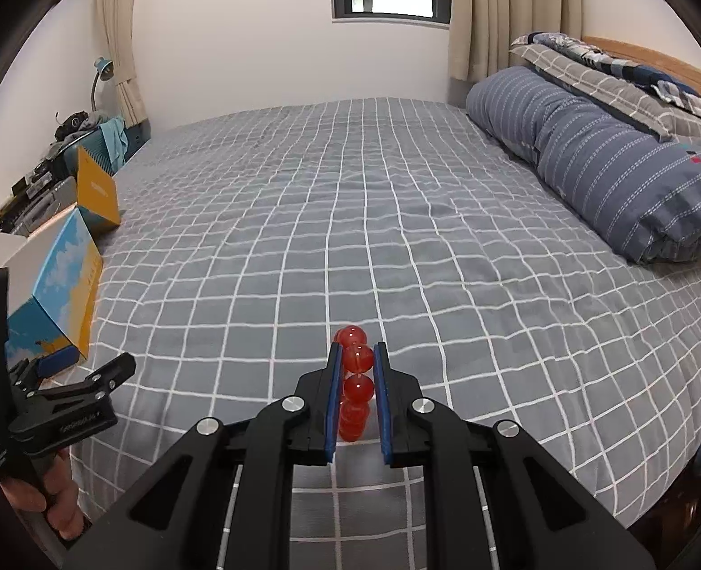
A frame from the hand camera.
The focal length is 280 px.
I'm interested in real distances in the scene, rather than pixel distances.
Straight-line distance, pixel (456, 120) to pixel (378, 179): 60 cm.
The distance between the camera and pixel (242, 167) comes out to 61 cm.
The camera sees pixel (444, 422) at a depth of 7 cm.
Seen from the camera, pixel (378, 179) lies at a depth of 51 cm.
